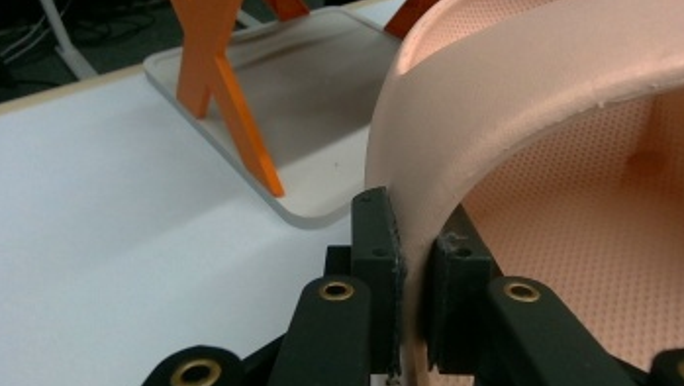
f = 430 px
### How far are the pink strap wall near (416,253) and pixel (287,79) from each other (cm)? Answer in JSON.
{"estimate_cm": 33.4}

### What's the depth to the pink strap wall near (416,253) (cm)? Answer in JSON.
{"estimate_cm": 8.1}

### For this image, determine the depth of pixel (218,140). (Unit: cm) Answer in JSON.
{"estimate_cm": 31.8}

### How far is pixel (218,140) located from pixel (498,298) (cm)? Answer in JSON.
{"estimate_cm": 28.2}

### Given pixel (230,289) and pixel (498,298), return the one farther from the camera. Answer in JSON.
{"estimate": "pixel (230,289)"}

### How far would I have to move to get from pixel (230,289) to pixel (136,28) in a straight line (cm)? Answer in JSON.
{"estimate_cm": 211.1}

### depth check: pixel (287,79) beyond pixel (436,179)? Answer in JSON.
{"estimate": true}

